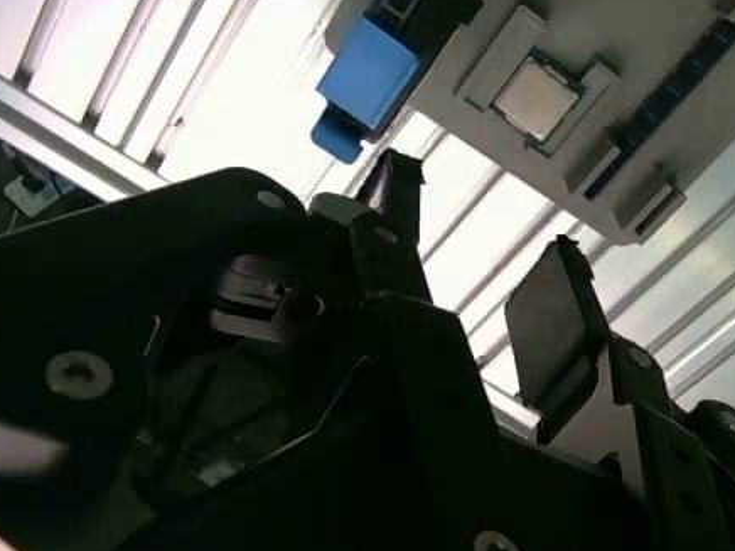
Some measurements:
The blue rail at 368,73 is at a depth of 19 cm.
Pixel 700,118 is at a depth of 33 cm.
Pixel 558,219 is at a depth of 38 cm.
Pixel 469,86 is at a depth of 33 cm.
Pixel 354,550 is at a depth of 7 cm.
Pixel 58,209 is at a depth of 138 cm.
